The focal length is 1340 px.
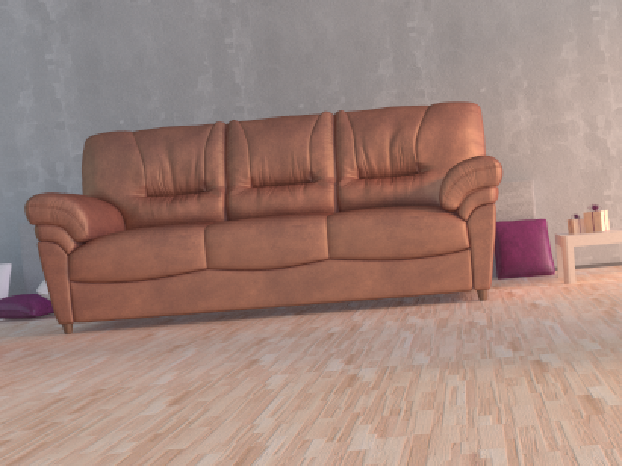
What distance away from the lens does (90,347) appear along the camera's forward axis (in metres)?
5.51

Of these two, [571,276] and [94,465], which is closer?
[94,465]

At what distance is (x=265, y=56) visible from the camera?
7872 millimetres

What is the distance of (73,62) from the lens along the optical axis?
26.3 feet

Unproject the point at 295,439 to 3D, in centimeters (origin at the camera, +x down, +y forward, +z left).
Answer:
(44, 287, 3)

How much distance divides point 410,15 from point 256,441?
5.21 meters

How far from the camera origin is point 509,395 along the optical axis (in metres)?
3.19

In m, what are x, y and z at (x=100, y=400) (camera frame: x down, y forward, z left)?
(0.47, 3.82, 0.59)

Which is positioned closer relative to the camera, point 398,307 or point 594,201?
point 398,307

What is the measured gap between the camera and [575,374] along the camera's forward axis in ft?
11.3

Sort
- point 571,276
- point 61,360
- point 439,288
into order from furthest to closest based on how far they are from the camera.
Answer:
point 571,276
point 439,288
point 61,360

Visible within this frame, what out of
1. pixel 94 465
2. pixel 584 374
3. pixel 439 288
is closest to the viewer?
pixel 94 465

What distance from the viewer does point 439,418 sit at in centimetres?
296

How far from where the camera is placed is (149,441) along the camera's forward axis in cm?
303

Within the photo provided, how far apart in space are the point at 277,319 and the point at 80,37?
2752mm

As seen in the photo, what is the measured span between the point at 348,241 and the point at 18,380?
1.98 metres

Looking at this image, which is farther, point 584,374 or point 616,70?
point 616,70

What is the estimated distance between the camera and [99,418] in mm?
3467

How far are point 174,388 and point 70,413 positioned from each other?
42 cm

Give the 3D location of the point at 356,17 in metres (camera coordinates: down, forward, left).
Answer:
(-1.23, 7.81, -0.27)

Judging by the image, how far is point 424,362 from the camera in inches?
157

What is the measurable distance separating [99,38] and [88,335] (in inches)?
96.2

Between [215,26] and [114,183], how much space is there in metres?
1.43
